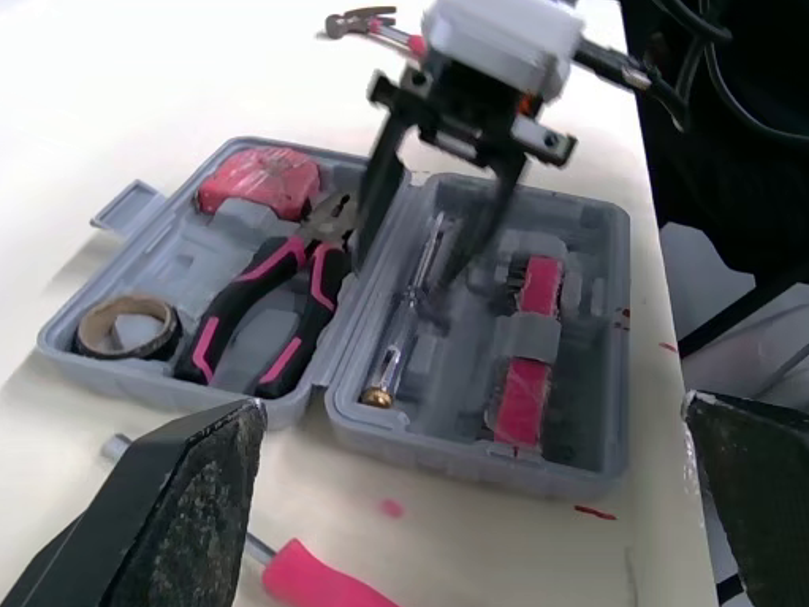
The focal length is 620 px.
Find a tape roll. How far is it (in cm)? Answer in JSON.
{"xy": [95, 339], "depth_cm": 26.0}
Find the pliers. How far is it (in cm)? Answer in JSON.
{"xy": [317, 244], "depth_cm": 31.2}
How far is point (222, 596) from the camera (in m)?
0.080
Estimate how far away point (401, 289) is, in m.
0.298
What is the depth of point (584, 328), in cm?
28.9
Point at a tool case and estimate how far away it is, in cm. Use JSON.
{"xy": [181, 255], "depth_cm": 31.0}
